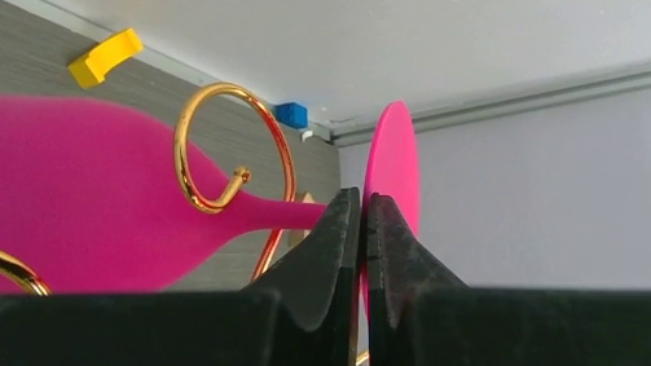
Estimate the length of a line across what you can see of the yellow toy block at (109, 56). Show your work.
Real span ≈ 7.6 cm
Edge pixels: (75, 79), (137, 38)
Span in pixels = √((137 − 75)² + (79 − 38)²) = 74 px
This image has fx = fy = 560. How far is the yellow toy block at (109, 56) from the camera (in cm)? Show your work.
Depth = focal length × real span ÷ span in pixels = 560 × 7.6 ÷ 74 = 57.5 cm
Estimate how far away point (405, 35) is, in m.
0.670
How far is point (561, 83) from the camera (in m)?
0.869
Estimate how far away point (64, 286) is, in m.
0.176
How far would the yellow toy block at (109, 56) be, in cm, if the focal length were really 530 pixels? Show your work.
Depth = focal length × real span ÷ span in pixels = 530 × 7.6 ÷ 74 = 54.4 cm
